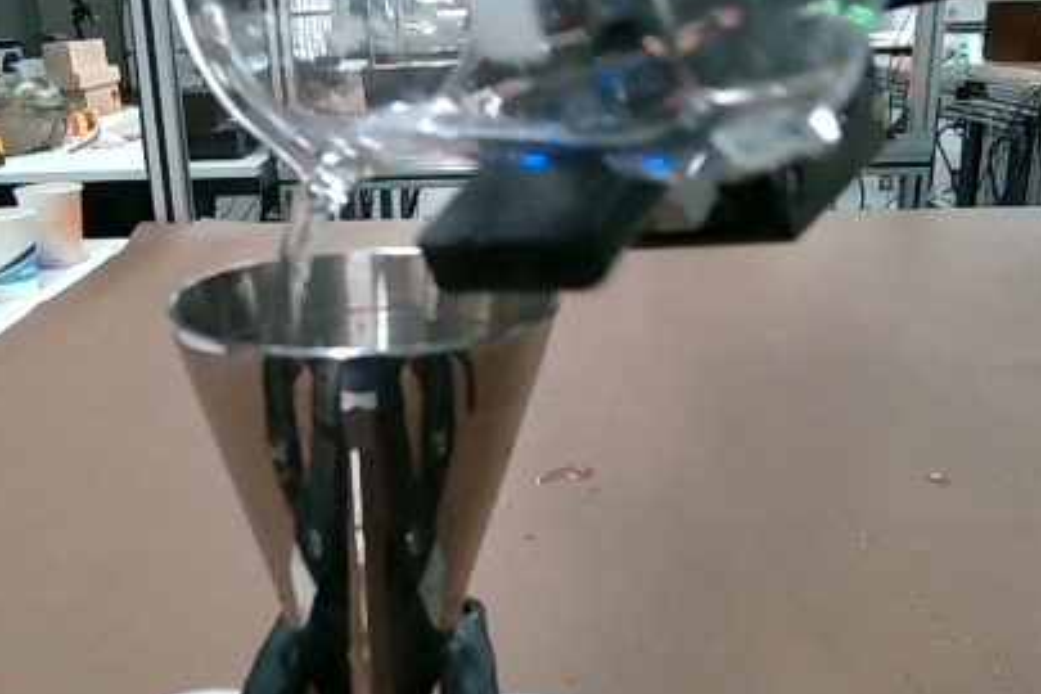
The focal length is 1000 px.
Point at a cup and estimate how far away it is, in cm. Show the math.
Location: (57, 201)
Edges: (48, 183), (51, 267)
Apparent size = sqrt((51 - 48)**2 + (267 - 183)**2) = 84 px
True size ~ 9.4 cm
Distance = focal length * true size / apparent size = 1000 * 9.4 / 84 = 111.9 cm
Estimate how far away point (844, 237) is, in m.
1.08
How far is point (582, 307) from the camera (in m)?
0.88
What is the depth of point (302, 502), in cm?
11.5
